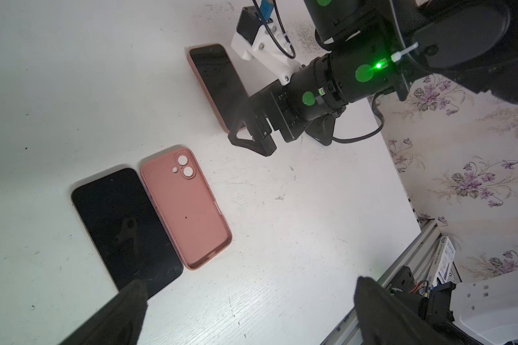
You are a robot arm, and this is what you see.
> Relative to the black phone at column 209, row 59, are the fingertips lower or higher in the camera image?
Lower
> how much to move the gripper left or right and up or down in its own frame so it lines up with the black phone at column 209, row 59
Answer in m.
0.076 meters left; 0.077 meters up
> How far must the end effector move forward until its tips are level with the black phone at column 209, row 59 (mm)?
About 351 millimeters
